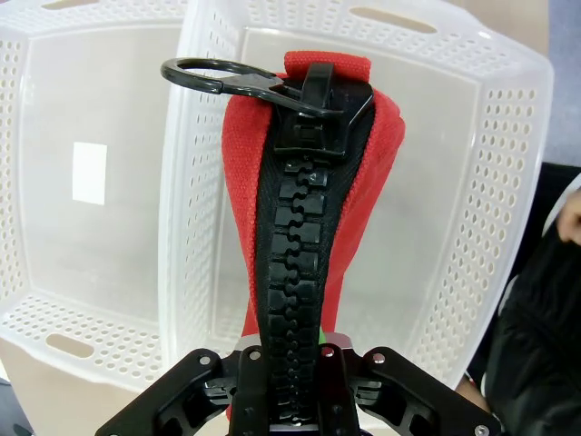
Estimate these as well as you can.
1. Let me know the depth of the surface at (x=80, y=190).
0.244 metres from the camera.
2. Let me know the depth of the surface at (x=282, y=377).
0.098 metres from the camera.
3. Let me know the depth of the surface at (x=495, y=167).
0.197 metres from the camera.
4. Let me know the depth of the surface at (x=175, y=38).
0.209 metres from the camera.
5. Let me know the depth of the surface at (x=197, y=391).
0.102 metres from the camera.
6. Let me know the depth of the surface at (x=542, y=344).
0.256 metres from the camera.
